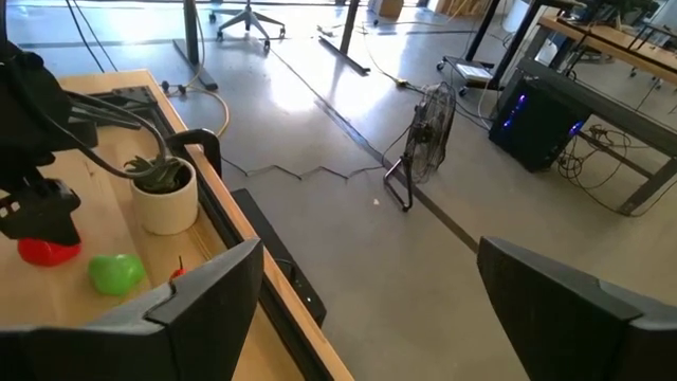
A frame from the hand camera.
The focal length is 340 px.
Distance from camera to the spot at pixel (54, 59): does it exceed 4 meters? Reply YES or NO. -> NO.
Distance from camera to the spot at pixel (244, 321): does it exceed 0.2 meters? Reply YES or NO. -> NO.
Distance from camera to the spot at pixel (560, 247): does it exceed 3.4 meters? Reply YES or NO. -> NO.
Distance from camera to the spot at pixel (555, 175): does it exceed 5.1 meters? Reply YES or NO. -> NO.
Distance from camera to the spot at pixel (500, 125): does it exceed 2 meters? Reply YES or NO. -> YES.
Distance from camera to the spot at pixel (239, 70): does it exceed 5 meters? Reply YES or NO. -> NO.
